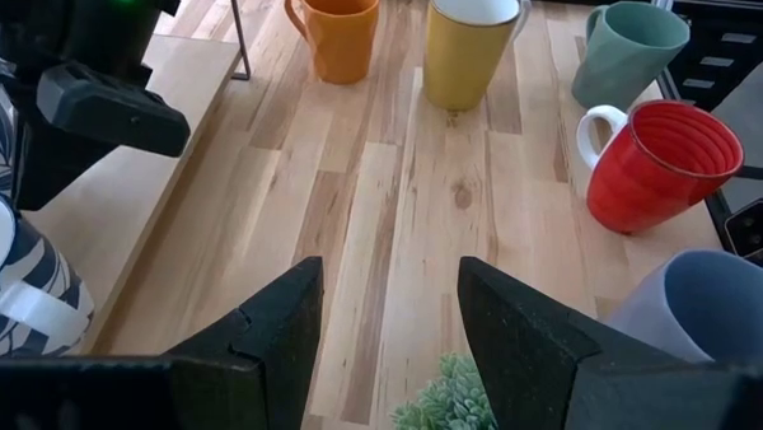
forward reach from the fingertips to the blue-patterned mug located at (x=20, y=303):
7.9 cm
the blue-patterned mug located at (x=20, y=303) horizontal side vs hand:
left
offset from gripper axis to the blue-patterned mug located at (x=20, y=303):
left: 18.0 cm, down: 6.1 cm
